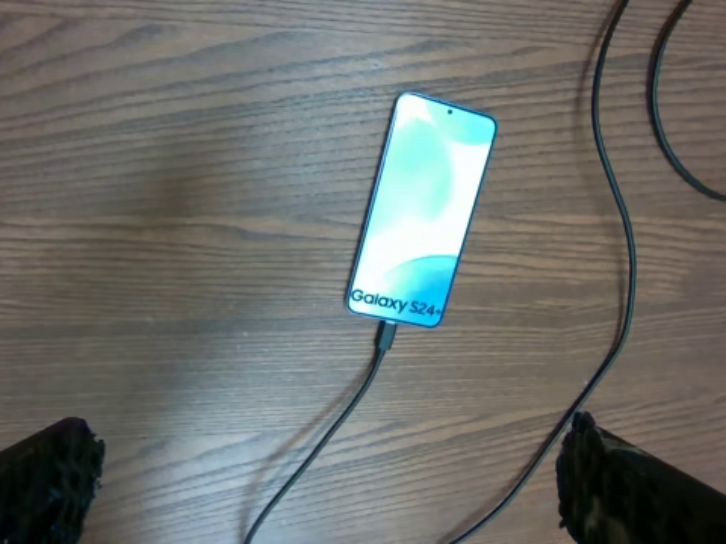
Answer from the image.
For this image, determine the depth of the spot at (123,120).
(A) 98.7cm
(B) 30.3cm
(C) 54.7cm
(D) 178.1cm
B
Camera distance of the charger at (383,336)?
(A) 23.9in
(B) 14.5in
B
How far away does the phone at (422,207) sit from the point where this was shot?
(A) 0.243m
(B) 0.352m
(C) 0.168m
B
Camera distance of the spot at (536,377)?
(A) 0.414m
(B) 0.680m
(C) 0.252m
A
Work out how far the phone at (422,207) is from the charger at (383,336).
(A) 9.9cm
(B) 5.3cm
A
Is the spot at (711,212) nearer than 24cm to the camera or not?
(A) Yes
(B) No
B
